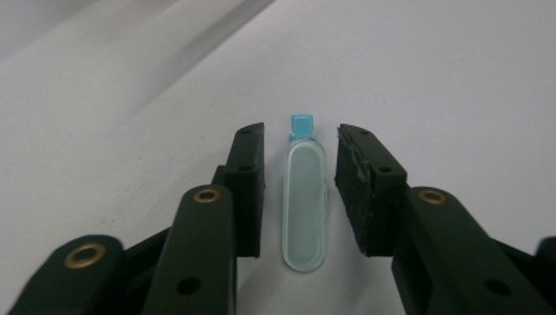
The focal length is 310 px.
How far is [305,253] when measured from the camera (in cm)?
10.4

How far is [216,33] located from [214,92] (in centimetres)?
3.4

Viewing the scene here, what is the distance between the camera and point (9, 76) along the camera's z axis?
137 millimetres

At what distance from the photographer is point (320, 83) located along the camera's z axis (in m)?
0.134

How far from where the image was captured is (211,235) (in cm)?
6.2

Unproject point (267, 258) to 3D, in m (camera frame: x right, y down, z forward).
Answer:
(-0.004, 0.034, 0.104)

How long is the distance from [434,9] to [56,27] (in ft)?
0.612

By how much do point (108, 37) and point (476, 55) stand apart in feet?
0.569

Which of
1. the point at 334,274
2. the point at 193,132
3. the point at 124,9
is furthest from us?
the point at 124,9

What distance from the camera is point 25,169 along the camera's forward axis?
0.390ft

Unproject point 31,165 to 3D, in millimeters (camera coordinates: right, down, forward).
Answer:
(-96, 3, 120)

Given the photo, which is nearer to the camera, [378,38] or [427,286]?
[427,286]

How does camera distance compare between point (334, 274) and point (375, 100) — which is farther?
point (375, 100)

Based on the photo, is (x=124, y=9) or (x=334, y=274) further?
(x=124, y=9)

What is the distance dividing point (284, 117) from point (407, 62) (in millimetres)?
64

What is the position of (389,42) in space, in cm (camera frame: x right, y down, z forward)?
(5.3, -5.4, 14.2)

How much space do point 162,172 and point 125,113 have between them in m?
0.033

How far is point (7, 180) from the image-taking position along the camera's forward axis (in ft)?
0.385

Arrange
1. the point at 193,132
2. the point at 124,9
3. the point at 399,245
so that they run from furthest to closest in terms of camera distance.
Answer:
the point at 124,9 → the point at 193,132 → the point at 399,245

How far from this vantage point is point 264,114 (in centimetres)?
12.8

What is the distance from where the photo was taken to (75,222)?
4.35 inches

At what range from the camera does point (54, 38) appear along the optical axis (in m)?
0.146
